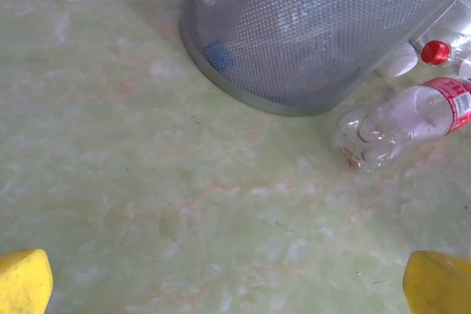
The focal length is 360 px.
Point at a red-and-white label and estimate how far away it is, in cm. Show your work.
Position in the image: (459, 98)
Edges: (441, 77), (465, 124)
Apparent size = √((465 - 441)² + (124 - 77)²) = 53 px
True size ≈ 5.5 cm
Distance from the camera = focal length · true size / apparent size = 360 · 5.5 / 53 = 37.4 cm
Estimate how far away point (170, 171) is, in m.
0.289
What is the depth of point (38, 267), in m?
0.089
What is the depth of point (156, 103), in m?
0.321
